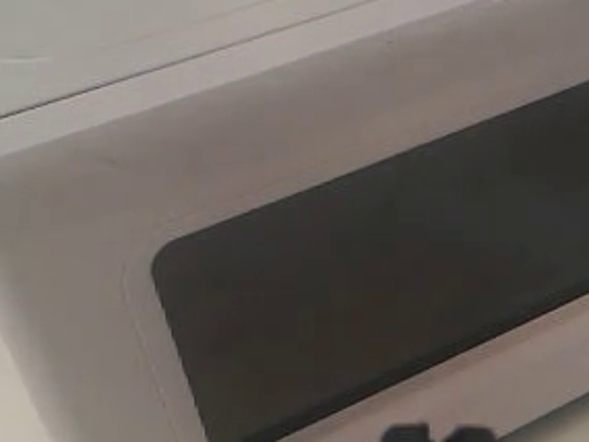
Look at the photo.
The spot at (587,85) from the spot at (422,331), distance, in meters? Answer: Around 0.132 meters
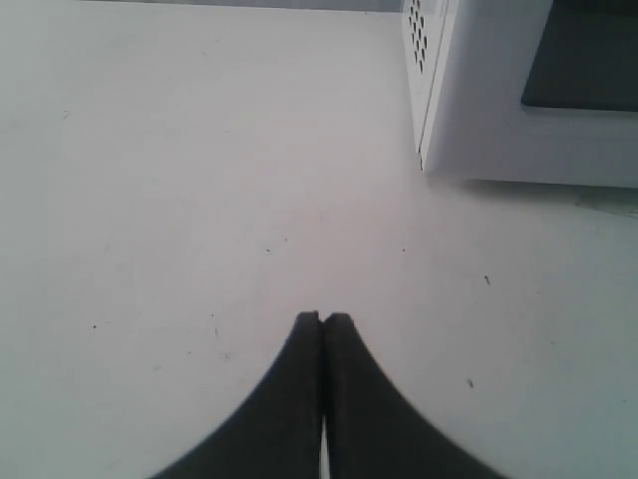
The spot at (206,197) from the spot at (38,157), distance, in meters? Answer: Around 0.143 meters
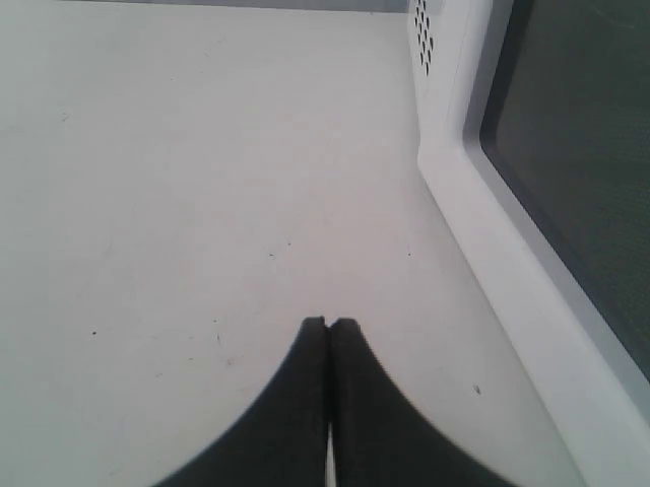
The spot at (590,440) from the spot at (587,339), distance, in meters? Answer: Around 0.044 meters
